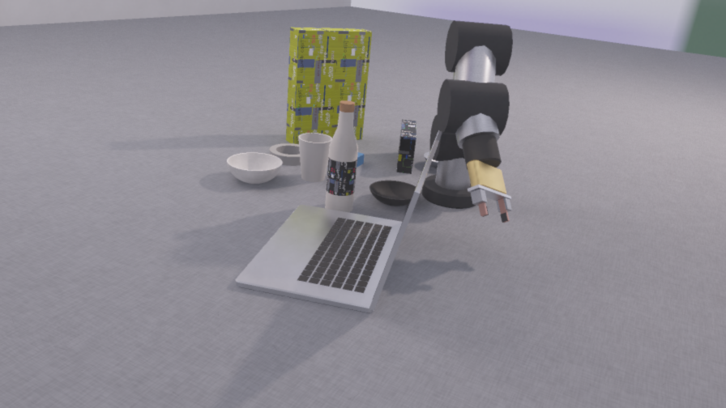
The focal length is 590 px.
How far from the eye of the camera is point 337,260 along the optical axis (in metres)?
1.020

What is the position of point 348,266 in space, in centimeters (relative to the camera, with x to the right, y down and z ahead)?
(-2.4, 10.7, 100.2)

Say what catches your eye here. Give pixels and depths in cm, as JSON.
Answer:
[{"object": "box", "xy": [326, 79], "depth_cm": 160.7}, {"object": "laptop", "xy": [330, 255], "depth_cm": 103.4}, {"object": "bottle", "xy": [342, 162], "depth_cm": 119.1}, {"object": "bowl", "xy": [254, 163], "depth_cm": 141.0}]

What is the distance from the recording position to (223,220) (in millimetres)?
1154

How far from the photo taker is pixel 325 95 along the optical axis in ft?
5.330

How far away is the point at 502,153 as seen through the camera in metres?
1.746

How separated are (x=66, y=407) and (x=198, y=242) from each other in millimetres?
427

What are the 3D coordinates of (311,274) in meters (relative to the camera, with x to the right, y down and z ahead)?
(-0.085, 0.117, 0.968)

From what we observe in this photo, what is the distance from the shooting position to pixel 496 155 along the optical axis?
107.5cm

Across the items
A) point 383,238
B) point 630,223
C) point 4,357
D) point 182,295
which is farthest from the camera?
point 630,223

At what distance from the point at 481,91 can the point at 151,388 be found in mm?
750

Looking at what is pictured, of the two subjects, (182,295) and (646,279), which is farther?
(646,279)

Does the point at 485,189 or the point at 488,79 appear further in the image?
the point at 488,79

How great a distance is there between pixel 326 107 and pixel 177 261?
77.5 centimetres

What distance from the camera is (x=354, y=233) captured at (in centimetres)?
112.4

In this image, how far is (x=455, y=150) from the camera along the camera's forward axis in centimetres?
127.9

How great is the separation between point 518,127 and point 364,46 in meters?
0.709

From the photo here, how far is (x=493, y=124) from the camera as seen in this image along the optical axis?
109.1cm
